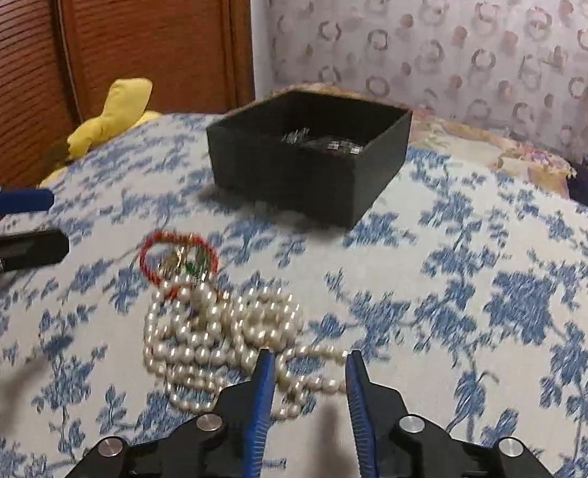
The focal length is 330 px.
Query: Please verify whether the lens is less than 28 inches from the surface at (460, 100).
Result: No.
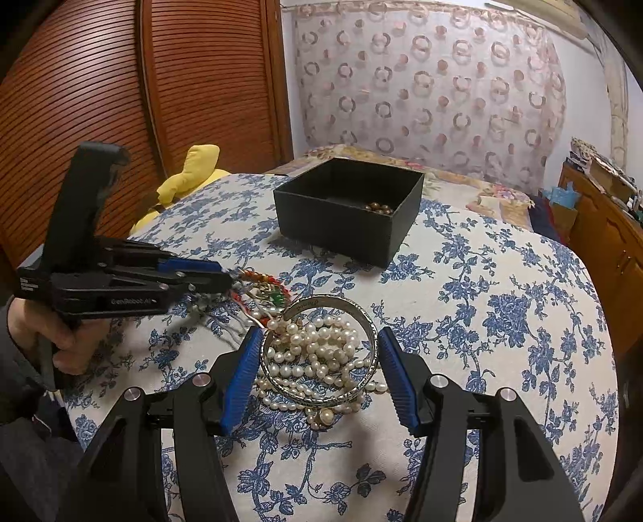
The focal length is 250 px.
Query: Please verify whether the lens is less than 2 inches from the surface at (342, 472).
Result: No.
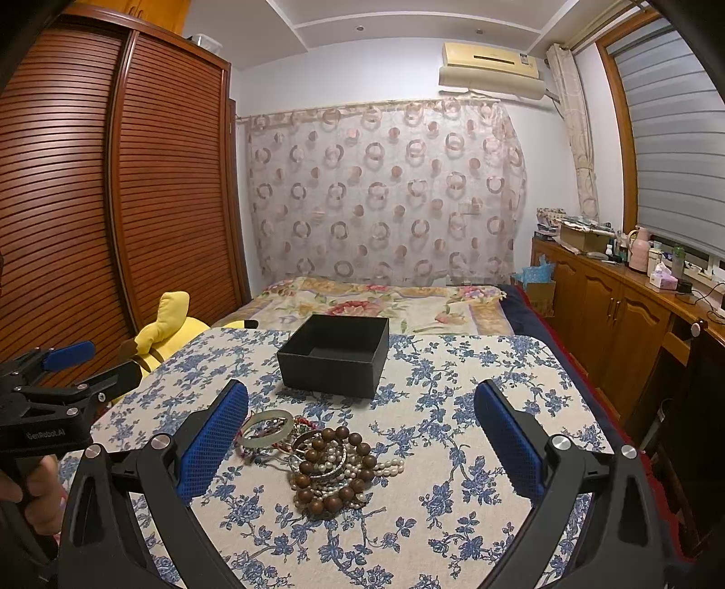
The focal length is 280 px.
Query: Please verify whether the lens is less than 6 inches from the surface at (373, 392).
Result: No.
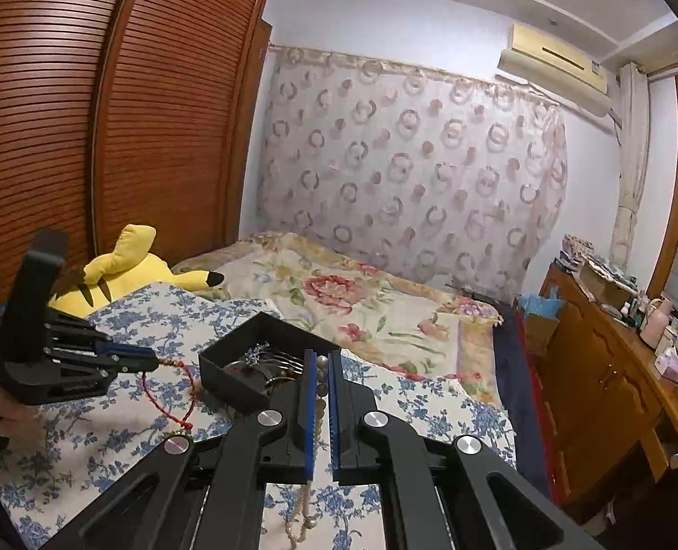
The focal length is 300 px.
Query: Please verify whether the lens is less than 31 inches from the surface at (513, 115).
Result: No.
